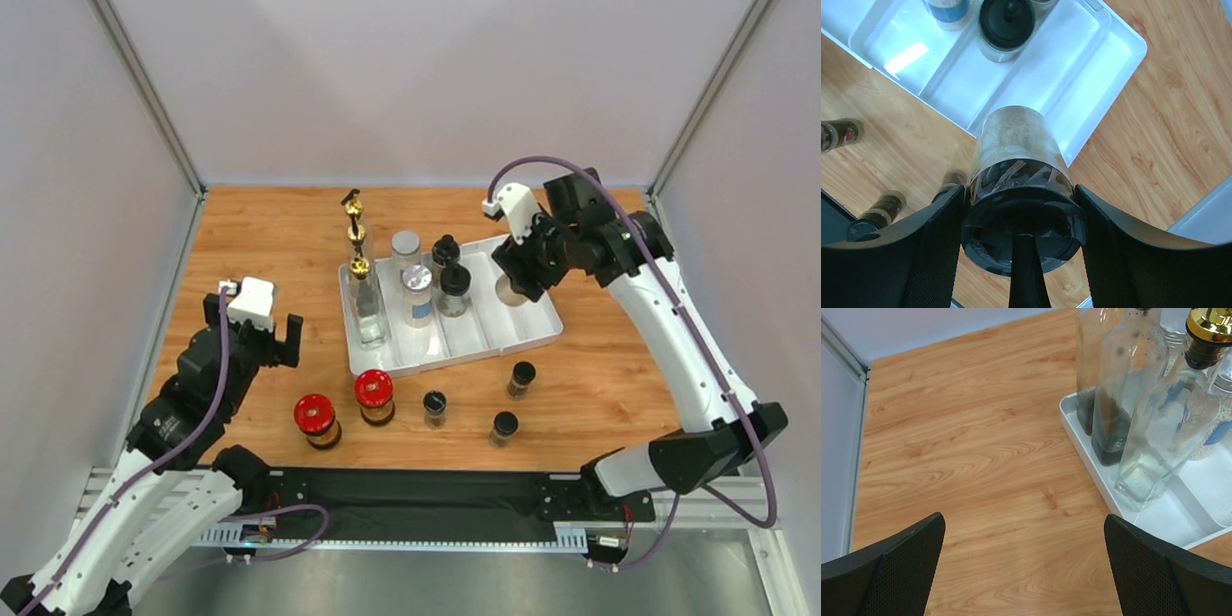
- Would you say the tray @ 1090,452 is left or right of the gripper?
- right
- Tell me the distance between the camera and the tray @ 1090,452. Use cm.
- ~43.0 cm
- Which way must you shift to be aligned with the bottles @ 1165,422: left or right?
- right
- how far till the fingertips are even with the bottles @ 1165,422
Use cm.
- ~10.2 cm
